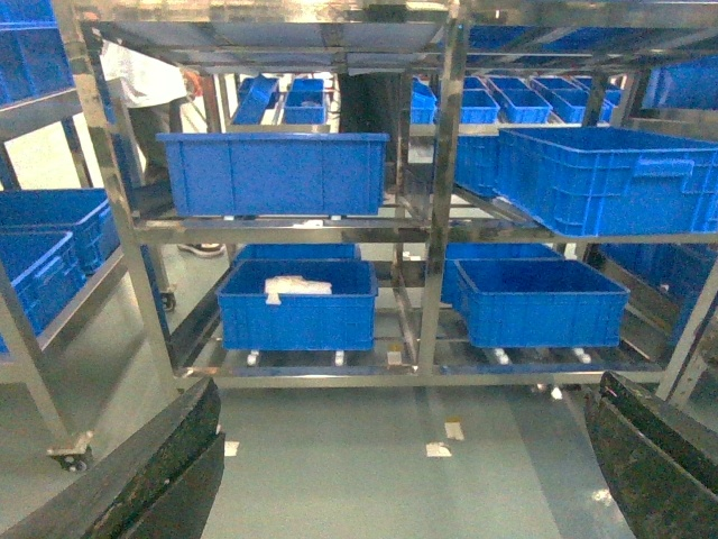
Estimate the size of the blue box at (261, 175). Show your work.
Actual span ~ 45.1 cm
Edges: (171, 175), (384, 175)
Apparent span = 384 - 171 = 213 px
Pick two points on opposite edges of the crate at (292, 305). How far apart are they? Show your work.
Actual span ~ 40.3 cm
Edges: (220, 305), (374, 305)
Apparent span = 374 - 220 = 154 px
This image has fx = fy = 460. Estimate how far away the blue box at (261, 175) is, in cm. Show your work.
Distance from the camera = focal length * actual span / apparent span = 460 * 45.1 / 213 = 97.4 cm
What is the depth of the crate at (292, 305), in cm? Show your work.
Distance from the camera = focal length * actual span / apparent span = 460 * 40.3 / 154 = 120.4 cm
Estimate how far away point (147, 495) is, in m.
0.074
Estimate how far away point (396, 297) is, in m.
1.701
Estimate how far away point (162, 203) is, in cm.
105.6
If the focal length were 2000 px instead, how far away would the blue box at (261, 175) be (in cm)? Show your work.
Distance from the camera = focal length * actual span / apparent span = 2000 * 45.1 / 213 = 423.5 cm
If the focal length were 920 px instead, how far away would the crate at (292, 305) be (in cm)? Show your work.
Distance from the camera = focal length * actual span / apparent span = 920 * 40.3 / 154 = 240.8 cm
